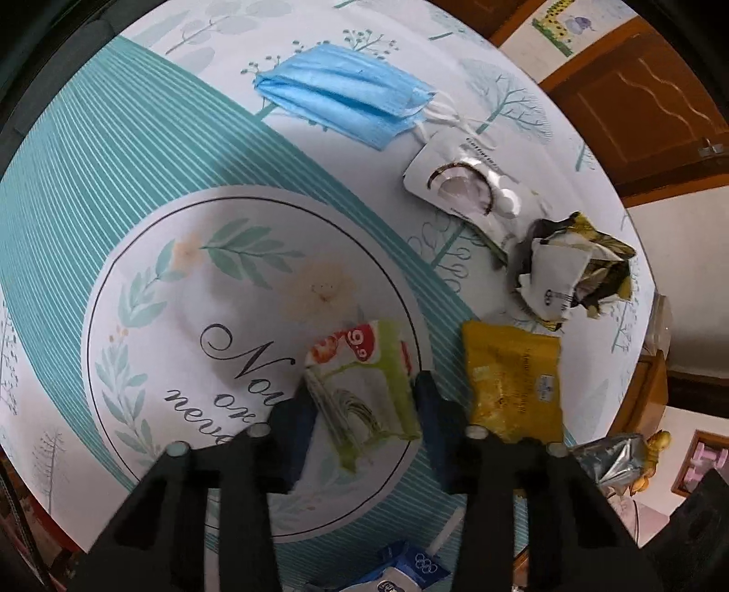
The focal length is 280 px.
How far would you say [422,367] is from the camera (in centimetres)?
12.0

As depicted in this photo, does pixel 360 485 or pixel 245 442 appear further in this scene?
pixel 360 485

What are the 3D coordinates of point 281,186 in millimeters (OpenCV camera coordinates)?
(-34, -50, 106)

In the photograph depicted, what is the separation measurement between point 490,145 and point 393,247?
0.091m

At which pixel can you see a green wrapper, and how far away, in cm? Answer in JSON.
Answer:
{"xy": [364, 387], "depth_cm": 10.3}

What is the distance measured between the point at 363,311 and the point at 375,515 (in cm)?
10.6

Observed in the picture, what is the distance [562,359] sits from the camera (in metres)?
0.142

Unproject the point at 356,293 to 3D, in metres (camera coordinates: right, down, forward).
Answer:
(-0.002, -0.006, 0.113)

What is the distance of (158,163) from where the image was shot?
0.301 ft

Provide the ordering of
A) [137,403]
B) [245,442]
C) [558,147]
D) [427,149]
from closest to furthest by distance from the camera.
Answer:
1. [245,442]
2. [137,403]
3. [427,149]
4. [558,147]

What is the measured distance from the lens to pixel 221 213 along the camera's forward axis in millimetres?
100

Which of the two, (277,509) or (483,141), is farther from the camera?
(483,141)

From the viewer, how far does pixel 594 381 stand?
0.501ft

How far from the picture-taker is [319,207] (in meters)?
0.109

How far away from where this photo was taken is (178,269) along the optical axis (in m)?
0.097

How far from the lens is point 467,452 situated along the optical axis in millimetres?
70

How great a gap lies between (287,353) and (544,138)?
8.44 inches

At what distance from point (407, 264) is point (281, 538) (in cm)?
15.2
